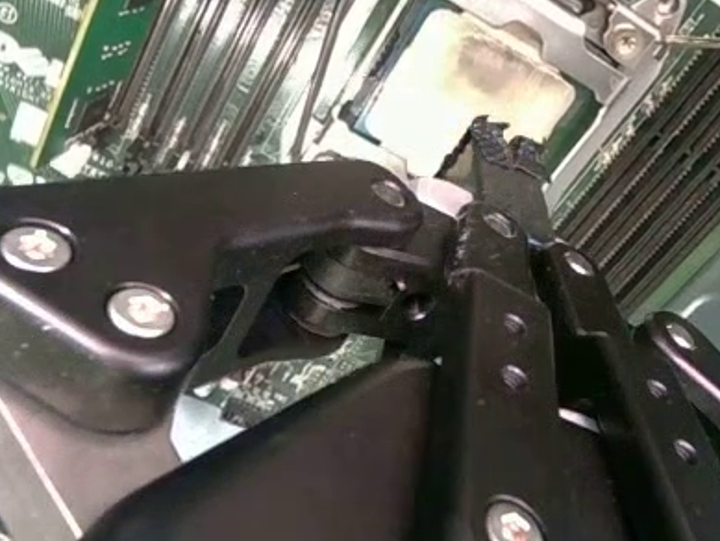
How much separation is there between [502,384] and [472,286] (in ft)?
0.07

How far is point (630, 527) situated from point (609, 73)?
0.416ft

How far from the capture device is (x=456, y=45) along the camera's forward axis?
17.3 centimetres

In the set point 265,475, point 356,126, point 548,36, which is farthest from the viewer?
point 356,126

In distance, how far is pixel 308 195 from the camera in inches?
4.06

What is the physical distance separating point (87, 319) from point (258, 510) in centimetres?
2.3

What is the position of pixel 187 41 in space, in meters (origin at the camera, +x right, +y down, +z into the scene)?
(-0.042, -0.057, 0.184)

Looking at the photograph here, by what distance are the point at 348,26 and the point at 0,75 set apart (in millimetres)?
93

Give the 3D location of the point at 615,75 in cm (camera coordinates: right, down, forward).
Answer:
(6.3, -4.8, 17.3)

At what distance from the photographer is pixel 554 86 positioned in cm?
17.7

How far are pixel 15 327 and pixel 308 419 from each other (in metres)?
0.03

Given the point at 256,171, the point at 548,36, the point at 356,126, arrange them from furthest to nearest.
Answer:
the point at 356,126
the point at 548,36
the point at 256,171

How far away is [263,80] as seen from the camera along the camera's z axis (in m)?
0.19

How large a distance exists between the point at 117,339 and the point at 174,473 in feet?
0.04

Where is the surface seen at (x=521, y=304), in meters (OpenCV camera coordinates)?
(0.022, 0.005, 0.097)

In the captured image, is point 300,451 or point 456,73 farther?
point 456,73

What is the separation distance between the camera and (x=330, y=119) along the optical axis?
0.19 metres

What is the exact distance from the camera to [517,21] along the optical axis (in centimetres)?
16.9

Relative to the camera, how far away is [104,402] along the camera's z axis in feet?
0.23

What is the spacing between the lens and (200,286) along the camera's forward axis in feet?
0.26

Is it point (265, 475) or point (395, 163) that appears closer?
point (265, 475)

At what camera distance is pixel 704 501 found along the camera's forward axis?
7.5cm

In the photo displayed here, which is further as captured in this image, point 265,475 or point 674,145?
point 674,145
